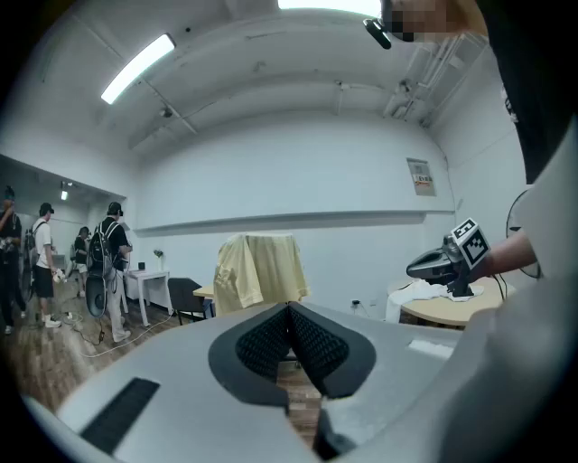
**Question:** Camera-wise, pixel [248, 167] or pixel [219, 260], which is closer?
**Answer:** pixel [219, 260]

